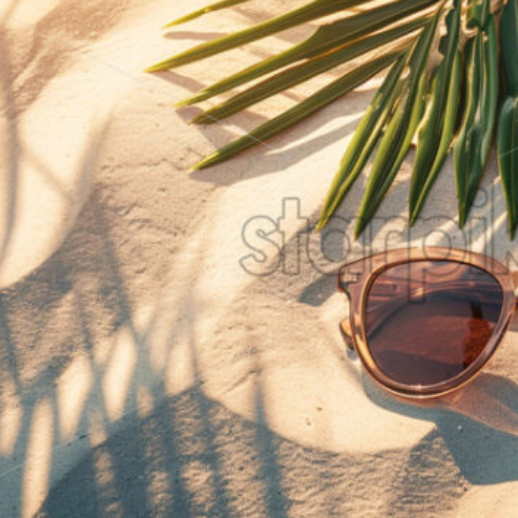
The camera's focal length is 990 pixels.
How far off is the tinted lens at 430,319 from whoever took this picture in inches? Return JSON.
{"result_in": 14.7}

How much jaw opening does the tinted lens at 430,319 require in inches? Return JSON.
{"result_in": 2.2}

